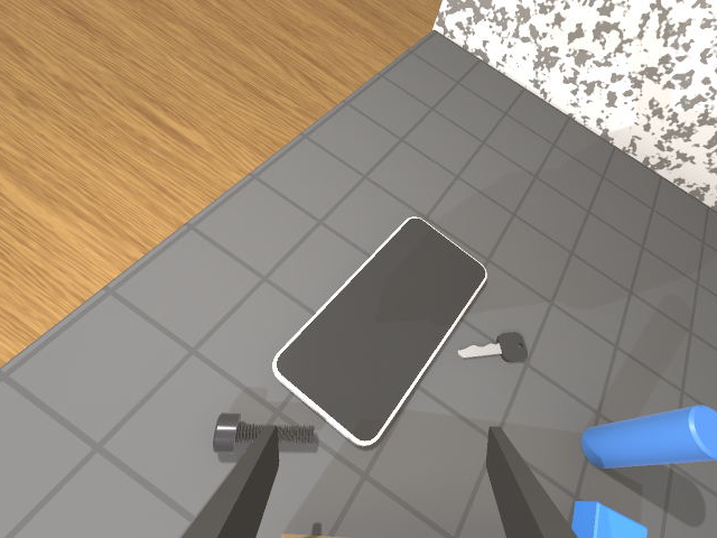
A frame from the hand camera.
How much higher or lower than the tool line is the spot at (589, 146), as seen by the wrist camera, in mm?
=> up 123
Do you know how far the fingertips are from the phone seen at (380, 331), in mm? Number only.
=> 112
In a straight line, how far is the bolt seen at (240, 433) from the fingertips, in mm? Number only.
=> 97
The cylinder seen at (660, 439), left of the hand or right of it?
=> right
